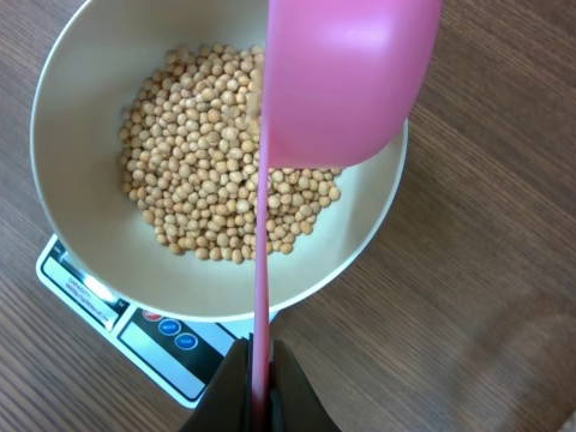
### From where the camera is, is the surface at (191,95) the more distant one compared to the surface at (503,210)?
nope

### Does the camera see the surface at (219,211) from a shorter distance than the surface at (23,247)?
yep

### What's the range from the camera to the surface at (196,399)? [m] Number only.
0.247

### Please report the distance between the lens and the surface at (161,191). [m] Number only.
0.218

